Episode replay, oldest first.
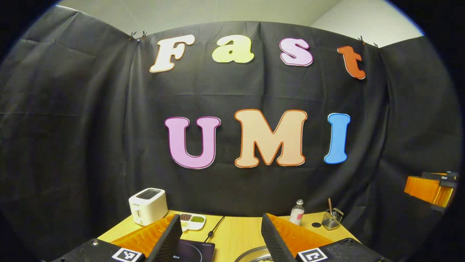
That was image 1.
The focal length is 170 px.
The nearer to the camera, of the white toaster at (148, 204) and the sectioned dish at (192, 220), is the white toaster.
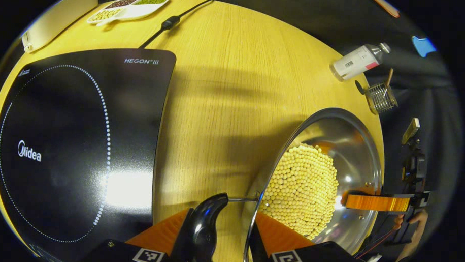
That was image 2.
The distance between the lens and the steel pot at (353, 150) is 21 cm.
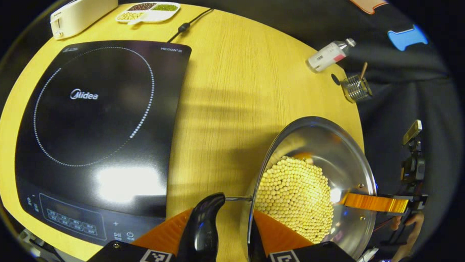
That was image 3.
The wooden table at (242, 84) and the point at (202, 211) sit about 27 cm from each other.
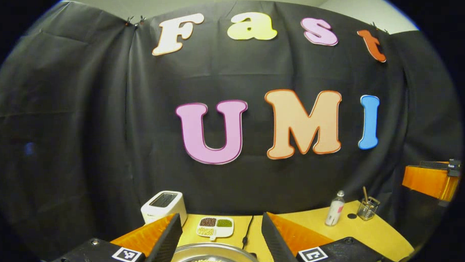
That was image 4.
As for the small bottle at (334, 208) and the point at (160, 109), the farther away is the point at (160, 109).
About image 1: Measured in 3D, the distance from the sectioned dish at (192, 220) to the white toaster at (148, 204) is 24 cm.
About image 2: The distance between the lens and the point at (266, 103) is 22 cm.
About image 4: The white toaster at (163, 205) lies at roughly 52 cm from the camera.
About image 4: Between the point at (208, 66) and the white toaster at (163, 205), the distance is 68 cm.
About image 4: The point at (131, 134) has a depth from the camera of 71 cm.
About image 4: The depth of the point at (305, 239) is 8 cm.
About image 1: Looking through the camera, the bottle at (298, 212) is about 57 cm away.
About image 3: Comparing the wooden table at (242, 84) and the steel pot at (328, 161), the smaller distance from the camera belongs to the steel pot.
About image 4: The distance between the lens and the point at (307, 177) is 62 cm.
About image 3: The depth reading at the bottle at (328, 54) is 34 cm.
